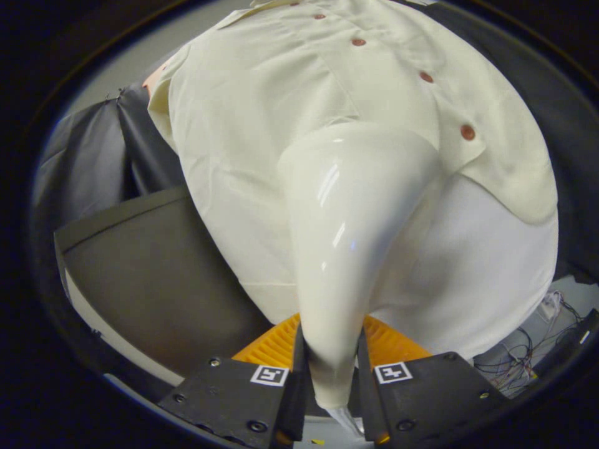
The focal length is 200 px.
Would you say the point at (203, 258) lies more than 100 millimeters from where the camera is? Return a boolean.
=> true
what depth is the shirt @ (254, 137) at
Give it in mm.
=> 167 millimeters
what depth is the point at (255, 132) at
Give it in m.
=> 0.165 meters
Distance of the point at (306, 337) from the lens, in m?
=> 0.104 meters
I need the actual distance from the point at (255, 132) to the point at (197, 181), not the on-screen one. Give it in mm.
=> 93 millimeters
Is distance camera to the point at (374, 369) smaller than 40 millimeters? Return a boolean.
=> false
